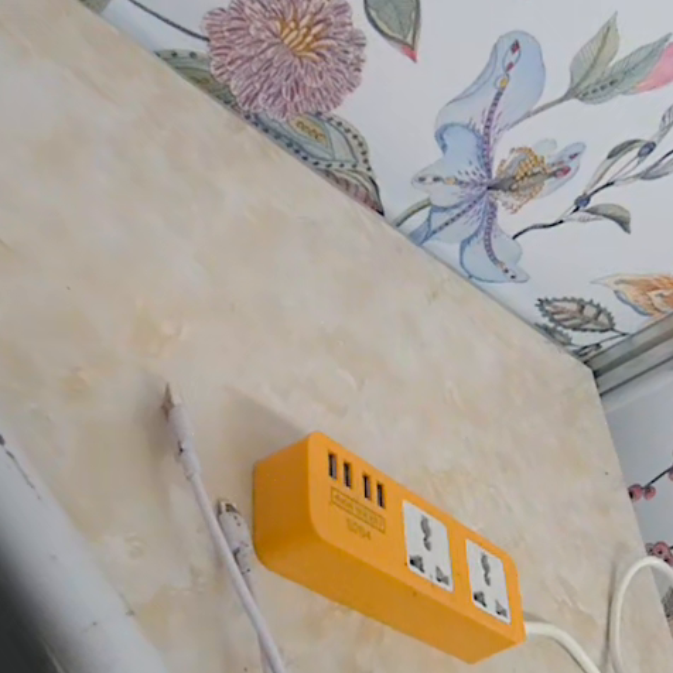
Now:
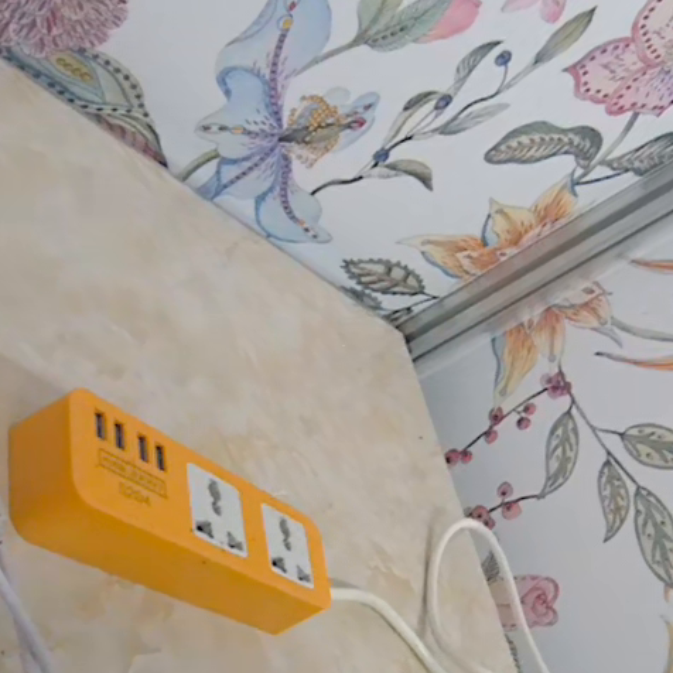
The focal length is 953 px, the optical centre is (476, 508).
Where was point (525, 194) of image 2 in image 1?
out of view
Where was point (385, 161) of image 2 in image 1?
[585, 206]
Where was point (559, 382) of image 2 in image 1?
out of view
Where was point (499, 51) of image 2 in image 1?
out of view
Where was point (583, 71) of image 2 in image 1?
out of view
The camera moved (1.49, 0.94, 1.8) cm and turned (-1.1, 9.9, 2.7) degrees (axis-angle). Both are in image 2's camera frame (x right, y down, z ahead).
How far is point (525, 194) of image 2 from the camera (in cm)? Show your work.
In image 1: out of view, so can't triangulate
Depth by eye: about 78.2 cm
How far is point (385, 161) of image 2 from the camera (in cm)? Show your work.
In image 1: (585, 206)
Lens distortion: small, but non-square pixels can throw off triangulation
Depth by eye: about 68.3 cm
